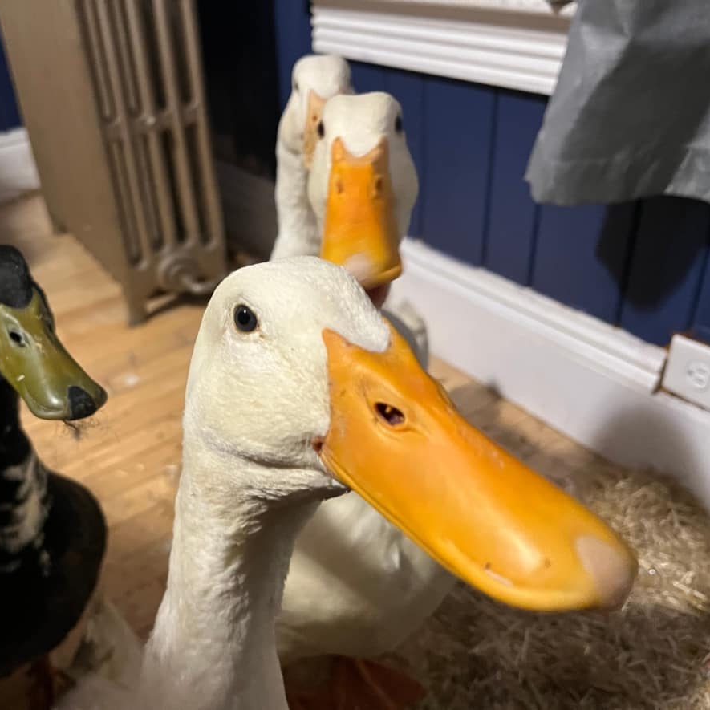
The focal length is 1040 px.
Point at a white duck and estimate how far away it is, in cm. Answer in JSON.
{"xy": [299, 151], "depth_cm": 88.0}
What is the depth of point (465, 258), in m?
1.092
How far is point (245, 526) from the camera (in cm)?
52.6
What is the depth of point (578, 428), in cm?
100.5
